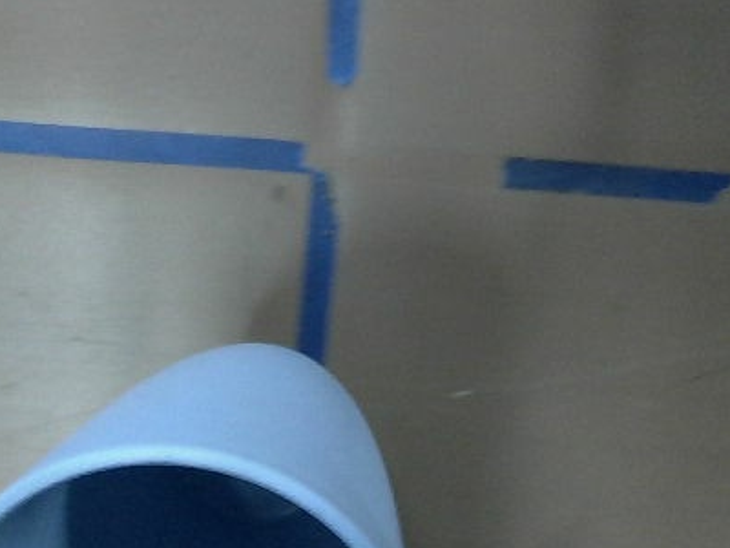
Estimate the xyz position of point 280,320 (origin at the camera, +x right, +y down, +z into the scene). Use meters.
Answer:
(-0.028, 0.015, 0.275)

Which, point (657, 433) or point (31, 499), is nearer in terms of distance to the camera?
point (31, 499)

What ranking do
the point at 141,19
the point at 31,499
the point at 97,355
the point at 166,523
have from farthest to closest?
1. the point at 97,355
2. the point at 141,19
3. the point at 166,523
4. the point at 31,499

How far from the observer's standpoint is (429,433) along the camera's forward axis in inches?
11.15

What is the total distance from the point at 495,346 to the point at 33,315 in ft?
0.497

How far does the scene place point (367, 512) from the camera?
5.40 inches

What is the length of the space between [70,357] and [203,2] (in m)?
0.121

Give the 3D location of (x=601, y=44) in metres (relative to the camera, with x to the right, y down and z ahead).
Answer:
(0.072, -0.070, 0.259)

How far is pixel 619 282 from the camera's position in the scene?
0.899 feet

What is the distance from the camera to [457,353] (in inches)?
10.95

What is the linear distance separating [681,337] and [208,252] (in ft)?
0.512

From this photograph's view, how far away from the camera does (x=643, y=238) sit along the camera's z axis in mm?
271

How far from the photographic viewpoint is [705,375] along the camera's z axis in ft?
0.920

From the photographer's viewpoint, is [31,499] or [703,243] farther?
[703,243]

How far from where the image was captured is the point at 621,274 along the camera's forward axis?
27.4 cm

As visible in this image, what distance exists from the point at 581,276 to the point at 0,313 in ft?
0.619

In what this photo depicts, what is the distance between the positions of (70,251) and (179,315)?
0.040 meters

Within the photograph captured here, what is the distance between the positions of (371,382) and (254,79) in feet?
0.342

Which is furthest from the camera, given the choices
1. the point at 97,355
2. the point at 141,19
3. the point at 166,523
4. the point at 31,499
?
the point at 97,355

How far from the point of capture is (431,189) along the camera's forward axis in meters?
0.267

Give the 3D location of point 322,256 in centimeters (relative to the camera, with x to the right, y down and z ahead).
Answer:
(-1.4, -0.6, 27.1)

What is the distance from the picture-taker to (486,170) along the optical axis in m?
0.266
